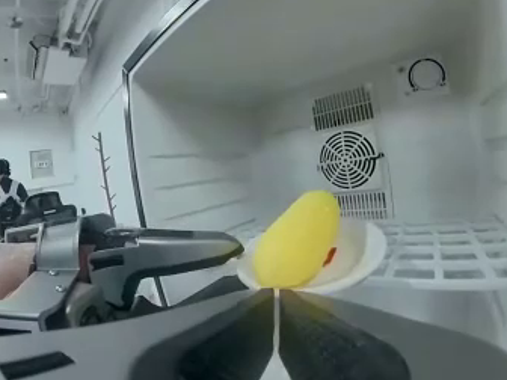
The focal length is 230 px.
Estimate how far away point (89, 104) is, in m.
2.282
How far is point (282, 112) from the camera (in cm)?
36.5
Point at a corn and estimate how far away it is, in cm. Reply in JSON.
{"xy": [296, 237], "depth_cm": 14.2}
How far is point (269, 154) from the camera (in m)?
0.391
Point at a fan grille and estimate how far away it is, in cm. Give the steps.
Location: (347, 157)
Edges: (327, 138), (369, 180)
Size in the image = sqrt((369 - 327)^2 + (180 - 138)^2) = 59 px
True size ≈ 8.3 cm
Depth = focal length * true size / size in the image = 230 * 8.3 / 59 = 32.4 cm
